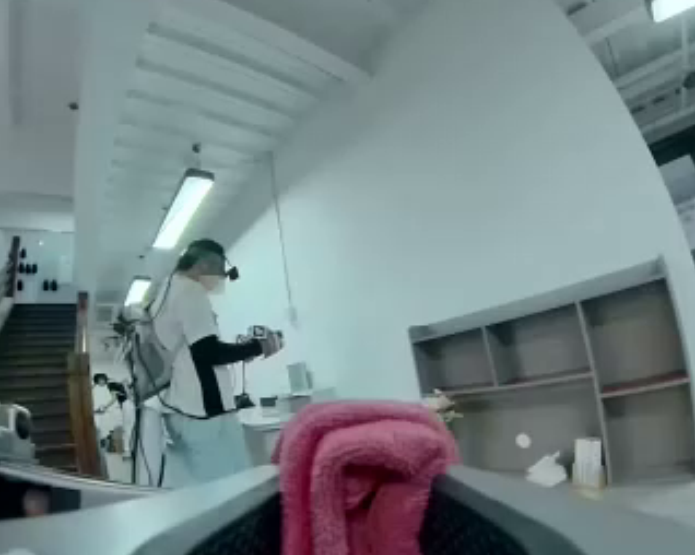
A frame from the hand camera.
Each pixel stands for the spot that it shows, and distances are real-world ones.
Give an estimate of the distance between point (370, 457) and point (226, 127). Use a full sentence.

The Euclidean distance from point (370, 457) to point (226, 127) measures 2.553 metres.

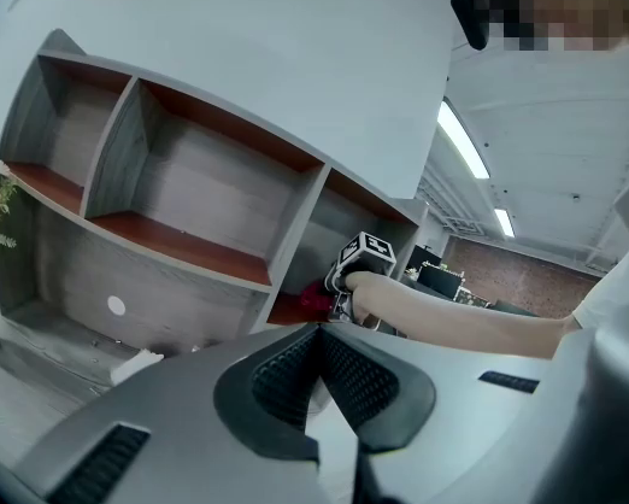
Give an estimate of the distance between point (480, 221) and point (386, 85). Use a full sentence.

The Euclidean distance from point (480, 221) to point (386, 85) measures 4.740 metres.

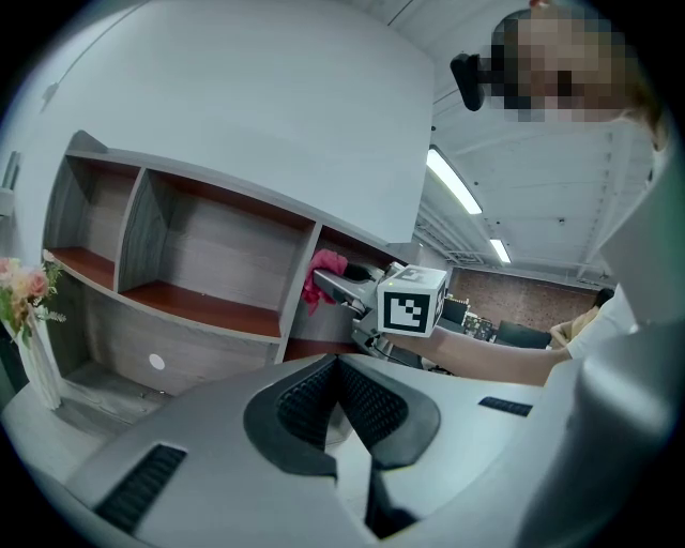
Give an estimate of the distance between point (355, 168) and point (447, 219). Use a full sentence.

The Euclidean distance from point (355, 168) to point (447, 219) measures 3.375 metres.

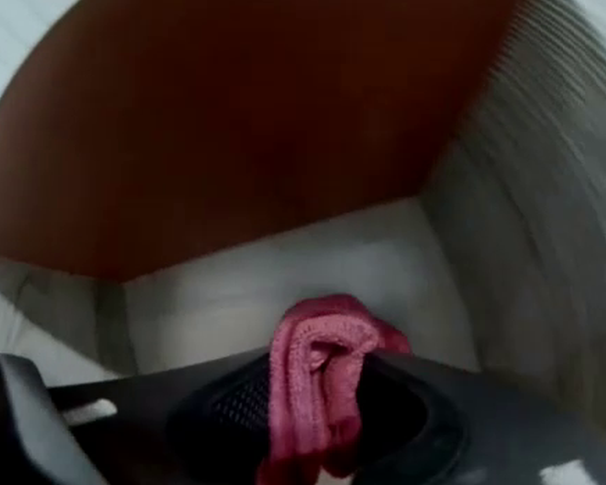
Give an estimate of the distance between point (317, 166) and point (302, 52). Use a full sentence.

The Euclidean distance from point (317, 166) to point (302, 52) measures 0.047 metres.

